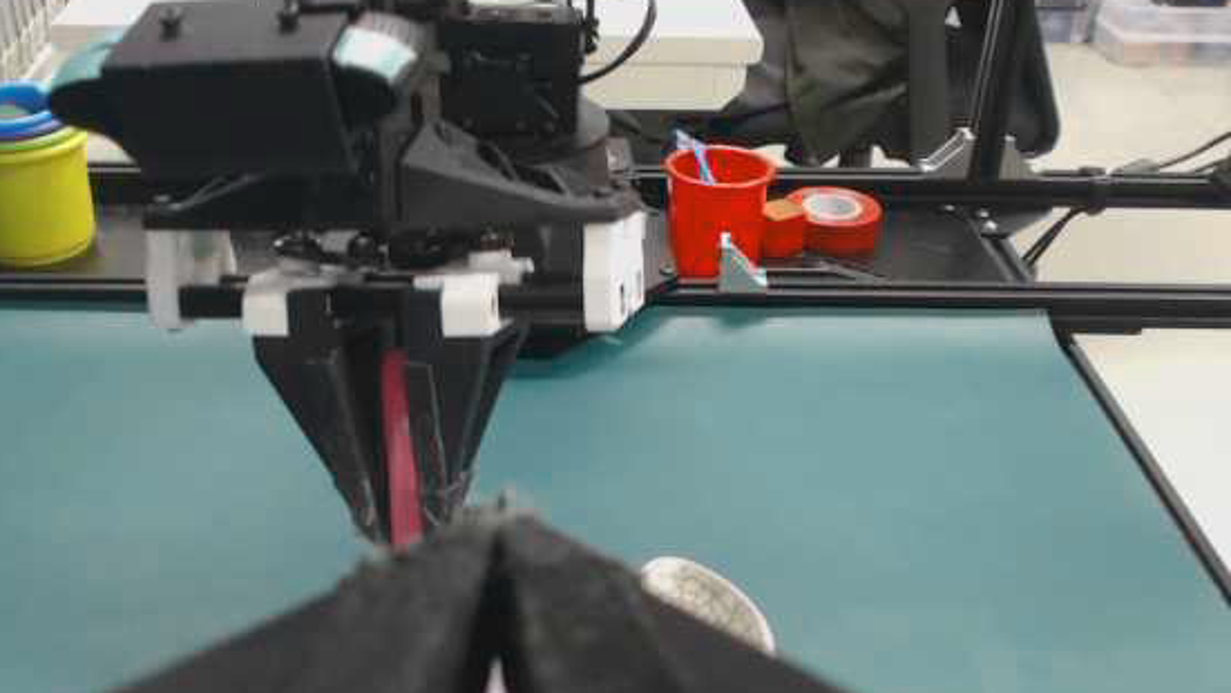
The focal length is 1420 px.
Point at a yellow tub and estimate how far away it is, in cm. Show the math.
Location: (23, 184)
Opposite edges: (18, 141), (23, 266)
Apparent size = sqrt((23 - 18)^2 + (266 - 141)^2) = 125 px
Actual size: about 7.3 cm
Distance = focal length * actual size / apparent size = 1420 * 7.3 / 125 = 82.9 cm
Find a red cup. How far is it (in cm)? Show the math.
Location: (720, 206)
Opposite edges: (669, 213), (762, 213)
Apparent size = 762 - 669 = 93 px
Actual size: about 5.4 cm
Distance = focal length * actual size / apparent size = 1420 * 5.4 / 93 = 82.5 cm
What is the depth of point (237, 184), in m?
0.38
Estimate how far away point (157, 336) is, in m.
0.76
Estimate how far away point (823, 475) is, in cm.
66.0
